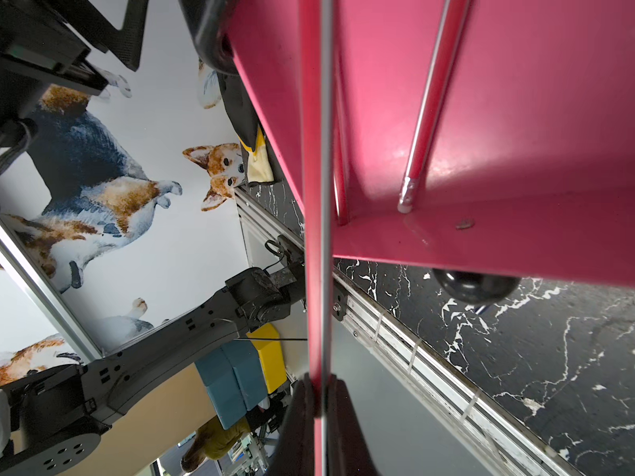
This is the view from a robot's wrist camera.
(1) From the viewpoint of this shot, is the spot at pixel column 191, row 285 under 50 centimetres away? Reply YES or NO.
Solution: NO
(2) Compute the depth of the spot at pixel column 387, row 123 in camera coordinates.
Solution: The estimated depth of the spot at pixel column 387, row 123 from the camera is 12.0 centimetres.
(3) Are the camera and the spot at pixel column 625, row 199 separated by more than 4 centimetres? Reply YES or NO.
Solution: YES
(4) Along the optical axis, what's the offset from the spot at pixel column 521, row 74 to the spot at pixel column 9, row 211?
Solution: Relative to the camera, the spot at pixel column 9, row 211 is deeper than the spot at pixel column 521, row 74 by 36.8 centimetres.
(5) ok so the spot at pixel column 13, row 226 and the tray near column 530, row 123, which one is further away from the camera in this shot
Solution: In this photo, of the spot at pixel column 13, row 226 and the tray near column 530, row 123, the more distant one is the spot at pixel column 13, row 226.
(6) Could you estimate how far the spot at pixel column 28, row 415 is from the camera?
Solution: In this image, the depth of the spot at pixel column 28, row 415 is roughly 27.9 centimetres.
